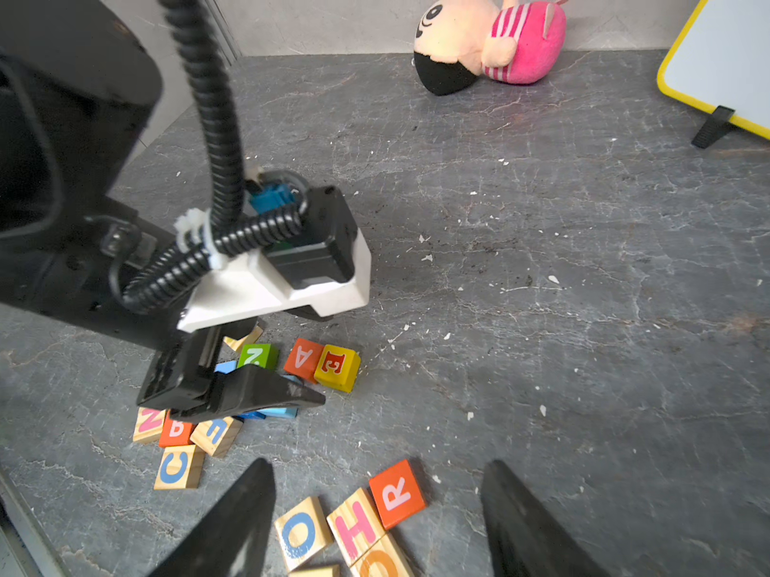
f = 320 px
<question>Please provide the x, y, z coordinates, in centimeters, of the plush doll in a frame centered at the closed fingertips of the gripper and aligned with the camera (x right, y down, z forward).</question>
<answer>(10.5, -32.3, 28.5)</answer>
